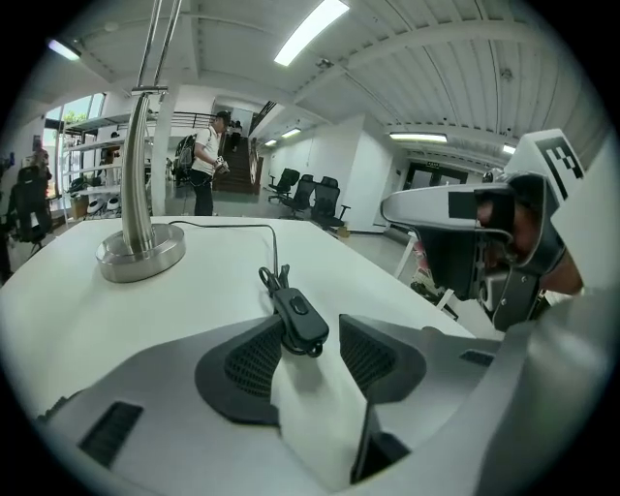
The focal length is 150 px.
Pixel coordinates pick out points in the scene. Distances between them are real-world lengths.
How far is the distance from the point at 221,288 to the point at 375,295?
218mm

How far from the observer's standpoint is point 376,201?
12.126 ft

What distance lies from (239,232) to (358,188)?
337.7cm

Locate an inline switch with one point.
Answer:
(300, 319)

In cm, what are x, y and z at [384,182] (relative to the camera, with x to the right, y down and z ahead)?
(197.3, -179.2, 352.2)

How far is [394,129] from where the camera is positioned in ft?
8.278

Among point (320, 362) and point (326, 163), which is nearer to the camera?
point (320, 362)

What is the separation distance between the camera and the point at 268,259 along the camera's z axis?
0.808 ft

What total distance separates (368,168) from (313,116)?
6.574ft

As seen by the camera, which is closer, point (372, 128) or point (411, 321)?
point (411, 321)

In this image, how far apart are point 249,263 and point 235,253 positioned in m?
0.041

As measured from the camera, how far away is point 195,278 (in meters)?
0.160

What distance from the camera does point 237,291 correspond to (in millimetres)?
165

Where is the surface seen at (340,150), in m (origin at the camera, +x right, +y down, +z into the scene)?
(0.678, -2.268, 2.973)

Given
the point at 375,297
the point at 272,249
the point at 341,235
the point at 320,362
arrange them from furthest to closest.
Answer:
the point at 341,235
the point at 272,249
the point at 375,297
the point at 320,362

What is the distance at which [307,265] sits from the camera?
25.7 centimetres

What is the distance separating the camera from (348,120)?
2671mm

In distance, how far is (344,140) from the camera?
2.852 m
